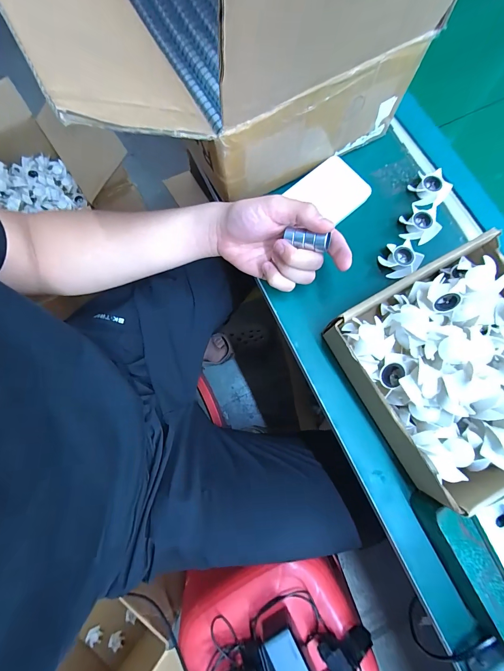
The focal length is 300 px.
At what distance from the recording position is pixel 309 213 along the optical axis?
265 mm

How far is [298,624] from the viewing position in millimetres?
516

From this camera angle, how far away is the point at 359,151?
386 millimetres

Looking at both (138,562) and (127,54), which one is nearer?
(127,54)

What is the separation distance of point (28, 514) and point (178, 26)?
567 millimetres

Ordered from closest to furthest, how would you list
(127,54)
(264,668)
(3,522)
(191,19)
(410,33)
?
(3,522) < (410,33) < (127,54) < (191,19) < (264,668)

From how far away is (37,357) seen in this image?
0.274 m

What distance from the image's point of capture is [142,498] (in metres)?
0.396

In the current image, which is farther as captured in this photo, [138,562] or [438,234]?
[138,562]

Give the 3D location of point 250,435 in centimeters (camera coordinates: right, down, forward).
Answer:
(-0.2, 18.3, 54.0)

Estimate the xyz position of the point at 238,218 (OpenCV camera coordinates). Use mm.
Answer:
(-13, -114, 289)

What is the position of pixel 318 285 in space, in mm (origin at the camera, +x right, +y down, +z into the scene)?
(80, -60, 357)

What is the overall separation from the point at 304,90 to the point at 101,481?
42.9cm

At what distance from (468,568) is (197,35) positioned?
2.145ft

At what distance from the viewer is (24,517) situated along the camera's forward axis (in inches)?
8.66

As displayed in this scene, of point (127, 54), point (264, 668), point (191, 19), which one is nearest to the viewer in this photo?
point (127, 54)

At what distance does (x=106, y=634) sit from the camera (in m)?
0.863

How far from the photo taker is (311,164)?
0.356 m

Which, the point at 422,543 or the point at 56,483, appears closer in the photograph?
the point at 56,483

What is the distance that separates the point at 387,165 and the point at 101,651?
1.360 meters

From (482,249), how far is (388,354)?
0.157 metres

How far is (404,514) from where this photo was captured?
1.012ft

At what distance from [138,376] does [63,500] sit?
0.213 meters
